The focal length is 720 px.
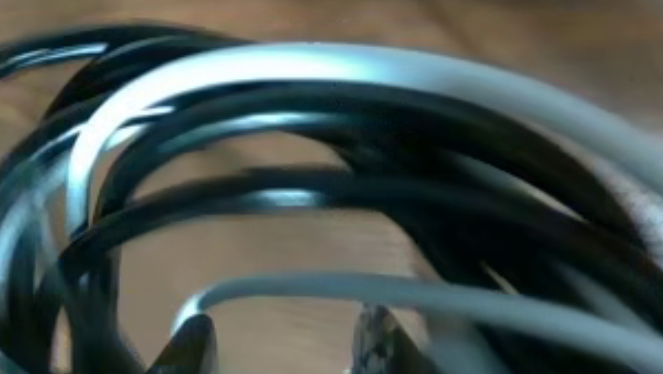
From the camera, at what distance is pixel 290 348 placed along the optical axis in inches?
11.21

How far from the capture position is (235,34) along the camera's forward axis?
257mm

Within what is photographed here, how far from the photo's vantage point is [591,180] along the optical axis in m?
0.17

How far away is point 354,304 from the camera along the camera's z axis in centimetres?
25.4

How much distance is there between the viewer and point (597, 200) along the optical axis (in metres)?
0.17

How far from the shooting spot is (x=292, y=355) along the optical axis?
0.29 m

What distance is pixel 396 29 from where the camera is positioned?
0.684 ft

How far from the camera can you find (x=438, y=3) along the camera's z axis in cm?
19.7
